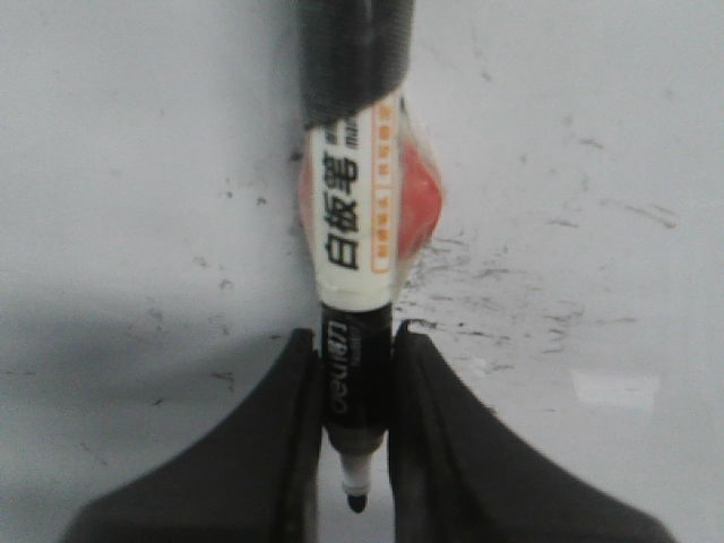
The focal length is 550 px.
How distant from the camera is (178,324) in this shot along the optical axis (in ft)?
0.457

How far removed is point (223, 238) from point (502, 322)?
69 millimetres

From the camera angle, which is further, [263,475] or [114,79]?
[114,79]

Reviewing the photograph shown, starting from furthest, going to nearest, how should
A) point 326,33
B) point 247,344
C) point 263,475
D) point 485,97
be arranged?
point 247,344 → point 485,97 → point 326,33 → point 263,475

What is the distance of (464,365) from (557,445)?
3.6 cm

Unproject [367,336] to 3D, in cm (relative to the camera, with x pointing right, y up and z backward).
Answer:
(0.1, -1.8, -11.1)

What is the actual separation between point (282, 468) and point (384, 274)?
0.048 metres

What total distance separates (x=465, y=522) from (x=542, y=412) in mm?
92

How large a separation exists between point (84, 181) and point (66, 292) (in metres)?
0.031

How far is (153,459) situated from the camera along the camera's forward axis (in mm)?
160

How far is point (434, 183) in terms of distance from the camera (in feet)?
0.375

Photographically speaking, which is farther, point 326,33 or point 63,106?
point 63,106

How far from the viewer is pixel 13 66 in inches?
4.46

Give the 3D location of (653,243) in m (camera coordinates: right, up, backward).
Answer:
(0.064, 0.001, -0.123)

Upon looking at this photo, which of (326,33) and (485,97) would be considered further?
(485,97)

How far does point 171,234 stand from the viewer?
0.128 metres

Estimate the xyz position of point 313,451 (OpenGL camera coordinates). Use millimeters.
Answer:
(-9, -36, -98)

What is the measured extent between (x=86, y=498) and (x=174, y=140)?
11.9 cm

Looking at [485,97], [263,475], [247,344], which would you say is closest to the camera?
[263,475]

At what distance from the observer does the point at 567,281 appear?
12.8 centimetres

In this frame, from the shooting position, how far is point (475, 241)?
12.5cm

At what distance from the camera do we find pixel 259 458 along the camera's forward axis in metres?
0.070

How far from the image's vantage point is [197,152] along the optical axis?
0.119m
